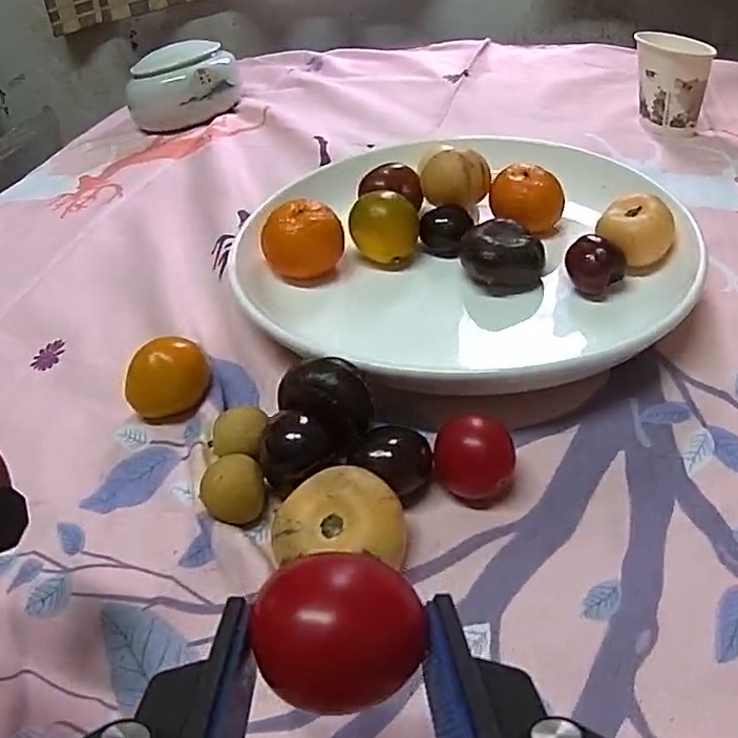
Input: If a person described the orange-yellow fruit at 166,377 as being to the left of the paper cup here, did they get it right?
[A] yes
[B] no
Output: A
Input: Suppose the wrist-camera picture is spun 180 degrees. Of the bright red tomato at 337,634 or the paper cup, which ends up closer to the image's bottom?
[A] the bright red tomato
[B] the paper cup
Output: B
Input: A scan reads the image's pixels row by row starting from the top. Which does it reach first, the paper cup or the orange-yellow fruit at 166,377?
[A] the paper cup
[B] the orange-yellow fruit
Output: A
Input: Project the centers of the paper cup and the orange-yellow fruit at 166,377 onto the image's horizontal axis. Which end of the resulting interval, left or right, comes from the paper cup?
[A] left
[B] right
Output: B
Input: Which side of the image centre has room free of the lidded ceramic jar, right or left?
[A] left
[B] right
Output: B
Input: For a loop over y counting down from height-1 in top-left-origin pixel coordinates, which is reached first, the big yellow-brown fruit at 339,519 or the orange-yellow fruit at 166,377?
[A] the big yellow-brown fruit
[B] the orange-yellow fruit
Output: A
